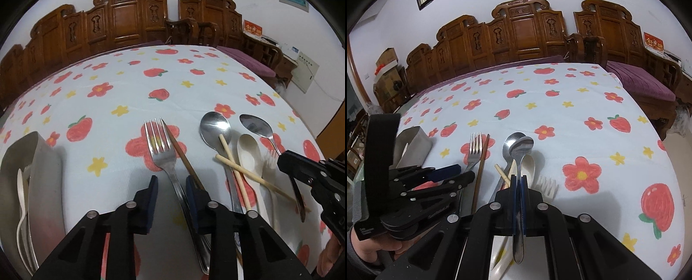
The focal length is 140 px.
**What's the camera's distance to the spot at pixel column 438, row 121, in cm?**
35.3 cm

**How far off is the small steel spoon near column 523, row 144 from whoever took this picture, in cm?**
15.4 cm

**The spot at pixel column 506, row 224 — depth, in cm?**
6.6 cm

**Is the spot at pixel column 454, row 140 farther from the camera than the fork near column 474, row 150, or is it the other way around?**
the spot at pixel column 454, row 140

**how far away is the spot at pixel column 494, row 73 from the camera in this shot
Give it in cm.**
55.4 cm

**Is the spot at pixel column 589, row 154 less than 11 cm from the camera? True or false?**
false

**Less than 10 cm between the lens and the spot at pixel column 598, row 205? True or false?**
false

